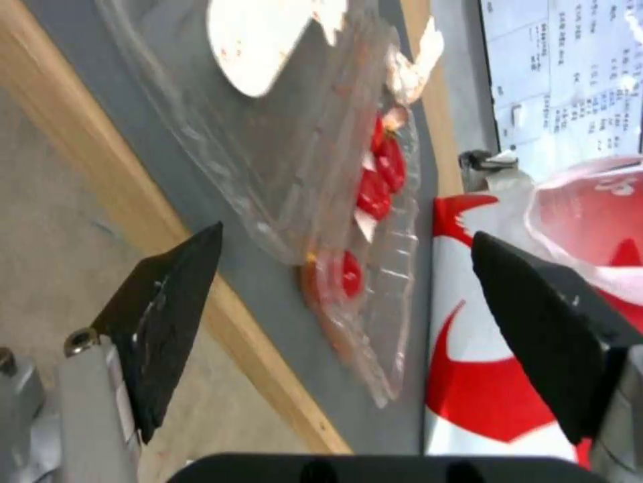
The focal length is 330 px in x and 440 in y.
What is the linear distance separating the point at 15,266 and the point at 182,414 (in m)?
0.459

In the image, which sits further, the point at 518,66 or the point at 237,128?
the point at 518,66

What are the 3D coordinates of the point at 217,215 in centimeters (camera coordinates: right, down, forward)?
(-4.1, -0.8, 12.8)

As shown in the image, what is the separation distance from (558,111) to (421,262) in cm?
282.7

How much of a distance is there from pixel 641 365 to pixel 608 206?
1.027 ft

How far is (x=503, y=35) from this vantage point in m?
2.393

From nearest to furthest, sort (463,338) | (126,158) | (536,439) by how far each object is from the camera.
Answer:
1. (126,158)
2. (536,439)
3. (463,338)

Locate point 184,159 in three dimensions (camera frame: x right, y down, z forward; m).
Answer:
(-0.049, -0.023, 0.116)

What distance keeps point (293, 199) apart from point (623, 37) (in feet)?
9.854

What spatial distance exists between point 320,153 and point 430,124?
37.5 centimetres

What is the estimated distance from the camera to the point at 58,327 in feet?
2.074

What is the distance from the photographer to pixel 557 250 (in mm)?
279

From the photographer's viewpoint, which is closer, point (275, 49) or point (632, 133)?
point (275, 49)

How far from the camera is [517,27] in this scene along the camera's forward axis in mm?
2341

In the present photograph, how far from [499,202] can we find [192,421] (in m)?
0.845

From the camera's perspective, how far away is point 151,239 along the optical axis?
11.7cm

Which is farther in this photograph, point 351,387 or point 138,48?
point 351,387

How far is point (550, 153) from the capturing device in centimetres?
278.5

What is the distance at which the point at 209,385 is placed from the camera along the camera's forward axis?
36.72 inches

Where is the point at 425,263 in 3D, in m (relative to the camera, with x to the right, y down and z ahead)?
(0.129, 0.019, 0.401)

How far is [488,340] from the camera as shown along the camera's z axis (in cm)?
30.8

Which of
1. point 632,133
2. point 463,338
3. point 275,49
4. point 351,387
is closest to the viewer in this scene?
point 275,49

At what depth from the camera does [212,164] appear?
126 millimetres
